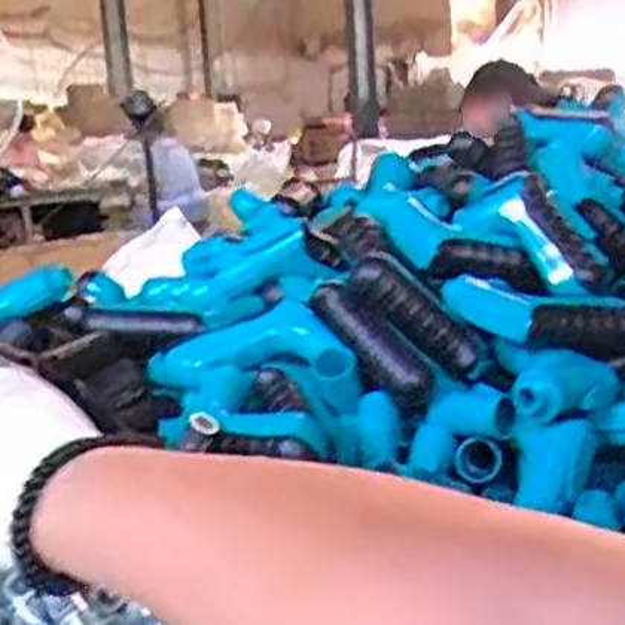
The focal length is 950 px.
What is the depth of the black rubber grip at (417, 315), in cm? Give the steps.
Opposite edges: (358, 259), (483, 363)
Actual size ≈ 11.3 cm
Size in pixels = √((483 - 358)² + (363 - 259)²) = 163 px
Distance from the camera = focal length × actual size / size in pixels = 950 × 11.3 / 163 = 65.9 cm
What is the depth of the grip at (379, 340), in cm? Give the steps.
Opposite edges: (316, 288), (428, 400)
Actual size ≈ 10.8 cm
Size in pixels = √((428 - 316)² + (400 - 288)²) = 158 px
Distance from the camera = focal length × actual size / size in pixels = 950 × 10.8 / 158 = 64.9 cm
